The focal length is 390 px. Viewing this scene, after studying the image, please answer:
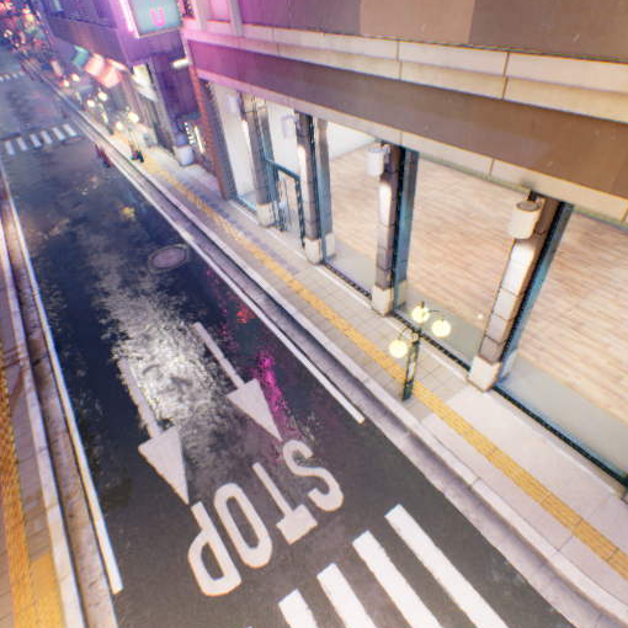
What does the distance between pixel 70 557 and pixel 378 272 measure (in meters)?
8.13

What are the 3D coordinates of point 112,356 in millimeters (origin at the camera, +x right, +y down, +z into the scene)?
(-5304, 1123, 9950)

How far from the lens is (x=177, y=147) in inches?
688

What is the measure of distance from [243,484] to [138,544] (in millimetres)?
2032

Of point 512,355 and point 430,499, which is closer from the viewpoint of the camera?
point 430,499

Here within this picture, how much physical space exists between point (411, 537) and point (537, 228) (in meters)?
5.14

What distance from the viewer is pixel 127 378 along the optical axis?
937 centimetres

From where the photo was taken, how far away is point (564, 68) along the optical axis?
4427 mm

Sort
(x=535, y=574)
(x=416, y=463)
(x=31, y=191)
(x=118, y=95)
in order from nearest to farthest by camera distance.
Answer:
1. (x=535, y=574)
2. (x=416, y=463)
3. (x=31, y=191)
4. (x=118, y=95)

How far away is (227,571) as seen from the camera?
6283 mm

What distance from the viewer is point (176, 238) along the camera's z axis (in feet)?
45.9

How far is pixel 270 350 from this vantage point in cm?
974

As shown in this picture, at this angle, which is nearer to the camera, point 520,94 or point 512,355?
point 520,94

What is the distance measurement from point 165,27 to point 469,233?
1034 centimetres

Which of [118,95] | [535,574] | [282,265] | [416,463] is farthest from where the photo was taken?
[118,95]

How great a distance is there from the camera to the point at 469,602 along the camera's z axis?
5.89 m

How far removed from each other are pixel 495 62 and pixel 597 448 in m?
6.50

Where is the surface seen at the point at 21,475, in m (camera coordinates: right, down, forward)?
(-5.88, 3.26, 7.44)

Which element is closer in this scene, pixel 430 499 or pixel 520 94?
pixel 520 94

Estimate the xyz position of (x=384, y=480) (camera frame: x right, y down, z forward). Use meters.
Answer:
(1.26, 3.05, 7.25)

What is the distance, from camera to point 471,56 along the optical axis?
16.9 feet

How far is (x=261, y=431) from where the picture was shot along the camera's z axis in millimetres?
8109

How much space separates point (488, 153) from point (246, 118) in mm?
7667
